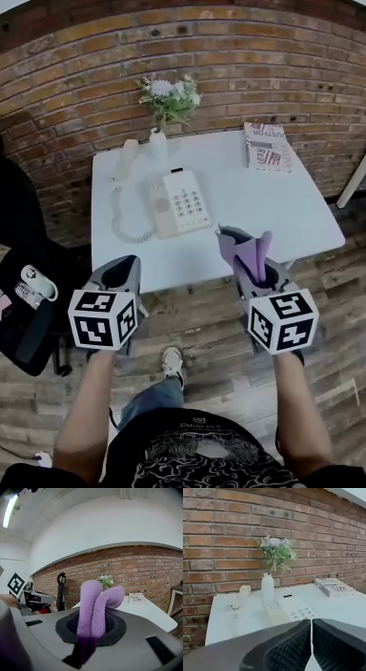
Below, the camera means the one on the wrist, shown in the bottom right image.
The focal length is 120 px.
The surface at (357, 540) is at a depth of 37.2 inches.
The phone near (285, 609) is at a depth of 17.4 inches.
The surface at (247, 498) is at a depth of 23.0 inches.
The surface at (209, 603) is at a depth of 26.6 inches.
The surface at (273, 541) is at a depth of 23.0 inches.
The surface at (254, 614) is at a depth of 20.0 inches.
